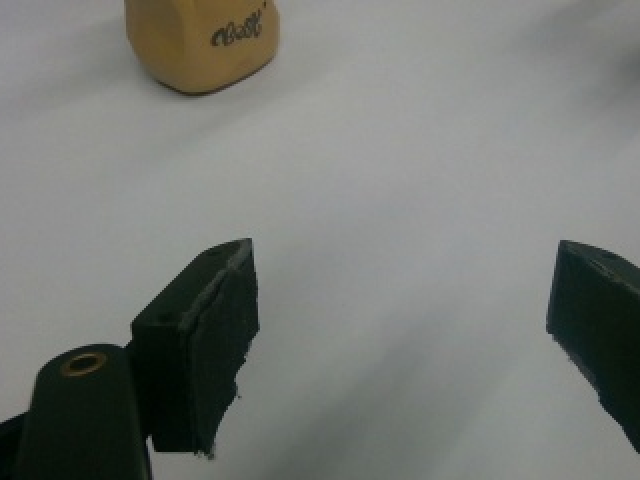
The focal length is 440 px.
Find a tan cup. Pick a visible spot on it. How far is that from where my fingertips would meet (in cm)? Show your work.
Where the fingertips would meet: pixel (403, 269), depth ≈ 11.4 cm
Tan cup: pixel (203, 41), depth ≈ 22.2 cm
Ahead = object depth − fingertip depth = 22.2 − 11.4 = 10.8 cm
Right of the fingertips ≈ -9.4 cm
Down from the fingertips ≈ -11.0 cm
Distance = √(ahead² + right² + down²) = √(10.8² + (-9.4)² + (-11.0)²) = 18.1 cm
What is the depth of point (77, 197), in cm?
20.1
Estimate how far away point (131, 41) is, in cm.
23.2
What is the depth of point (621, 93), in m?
0.296
